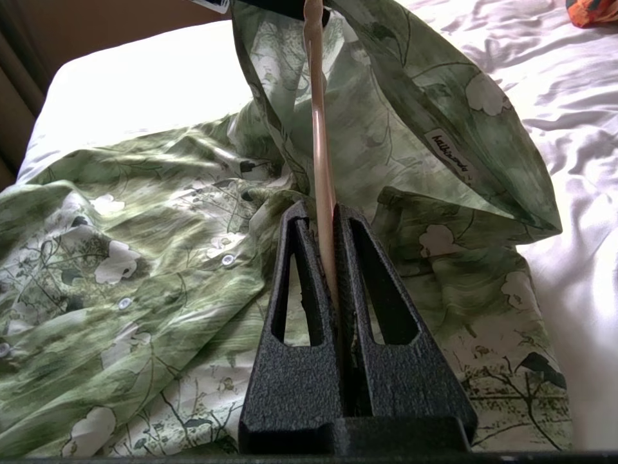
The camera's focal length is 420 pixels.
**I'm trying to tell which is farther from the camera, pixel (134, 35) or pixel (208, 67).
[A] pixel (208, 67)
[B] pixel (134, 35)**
B

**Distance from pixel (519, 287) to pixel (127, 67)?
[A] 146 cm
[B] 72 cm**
B

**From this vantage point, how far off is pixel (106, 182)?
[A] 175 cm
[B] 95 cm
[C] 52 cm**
C

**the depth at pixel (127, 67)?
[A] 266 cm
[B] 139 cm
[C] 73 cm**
C

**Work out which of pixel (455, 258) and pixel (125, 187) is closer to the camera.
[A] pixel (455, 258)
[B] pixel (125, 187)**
A

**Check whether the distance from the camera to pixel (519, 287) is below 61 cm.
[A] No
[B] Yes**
B

